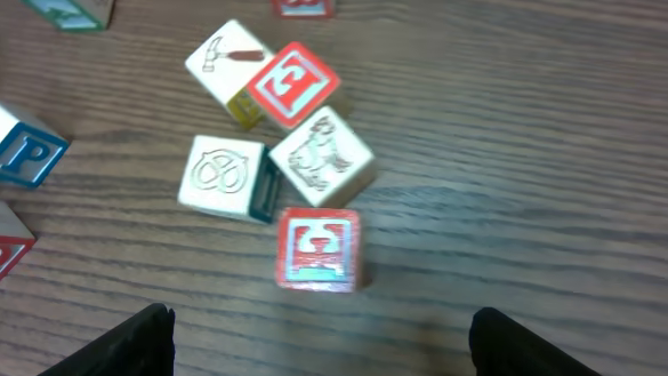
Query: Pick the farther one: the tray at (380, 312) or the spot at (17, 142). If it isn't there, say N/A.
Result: N/A
